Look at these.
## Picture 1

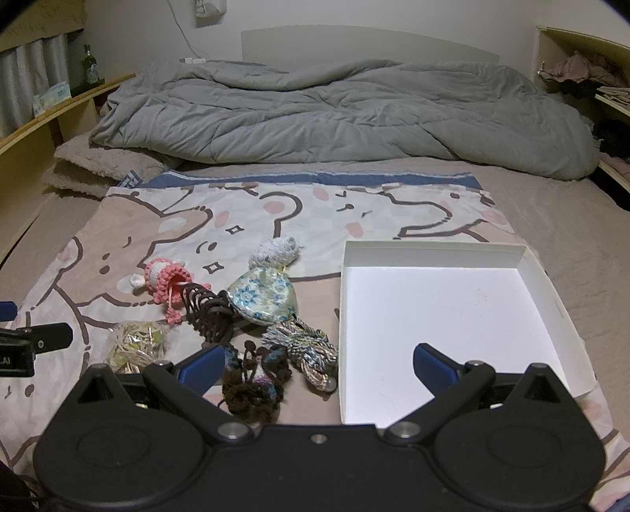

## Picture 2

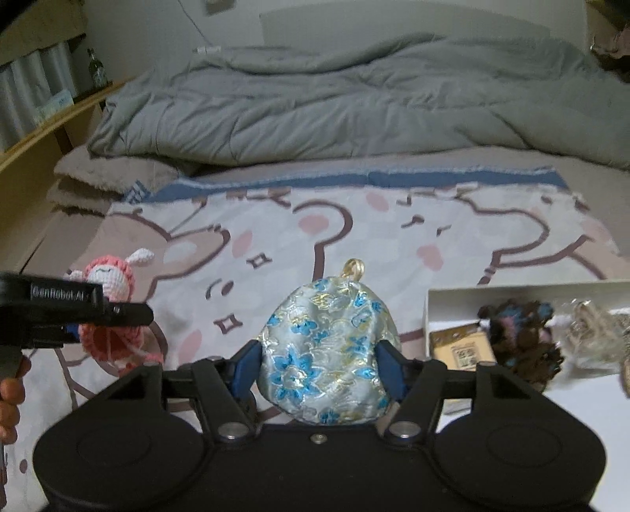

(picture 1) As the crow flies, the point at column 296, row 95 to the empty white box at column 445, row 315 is 34 inches.
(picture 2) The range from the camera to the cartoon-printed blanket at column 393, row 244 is 15 inches.
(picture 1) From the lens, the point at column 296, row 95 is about 34 inches away.
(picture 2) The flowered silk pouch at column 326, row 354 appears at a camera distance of 5 inches.
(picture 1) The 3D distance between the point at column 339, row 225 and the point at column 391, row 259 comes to 5 inches.
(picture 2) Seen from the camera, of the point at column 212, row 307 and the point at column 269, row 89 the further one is the point at column 269, row 89.
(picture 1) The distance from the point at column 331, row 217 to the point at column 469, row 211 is 11 inches.
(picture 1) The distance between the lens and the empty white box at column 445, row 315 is 15 inches.
